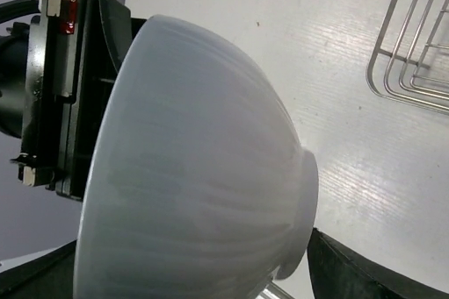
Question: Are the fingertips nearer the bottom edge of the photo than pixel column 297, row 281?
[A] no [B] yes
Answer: [A]

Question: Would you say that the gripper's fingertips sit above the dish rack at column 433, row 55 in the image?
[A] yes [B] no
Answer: [B]

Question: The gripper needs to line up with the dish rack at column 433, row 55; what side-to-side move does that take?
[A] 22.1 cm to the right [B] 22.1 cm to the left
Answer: [A]

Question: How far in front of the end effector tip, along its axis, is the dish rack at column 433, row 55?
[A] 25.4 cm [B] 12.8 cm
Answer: [A]

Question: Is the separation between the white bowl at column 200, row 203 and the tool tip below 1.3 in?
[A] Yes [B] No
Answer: [B]

